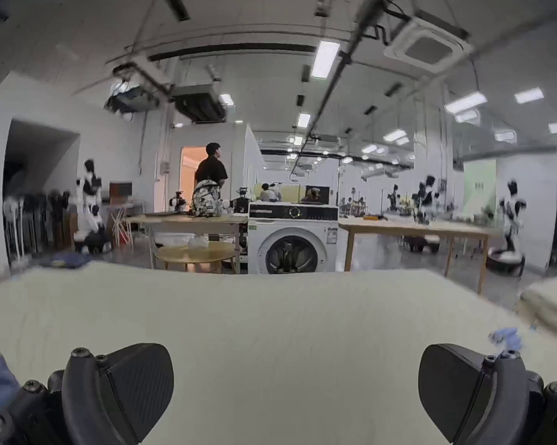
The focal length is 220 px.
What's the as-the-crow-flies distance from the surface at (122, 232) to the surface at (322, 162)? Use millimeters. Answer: 6870 mm
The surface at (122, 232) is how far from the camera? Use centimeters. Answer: 371.9 cm
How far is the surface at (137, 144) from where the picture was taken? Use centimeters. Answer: 532.0 cm
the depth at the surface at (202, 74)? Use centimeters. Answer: 610.7 cm
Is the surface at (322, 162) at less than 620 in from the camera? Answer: Yes
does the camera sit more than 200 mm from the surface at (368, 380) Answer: Yes
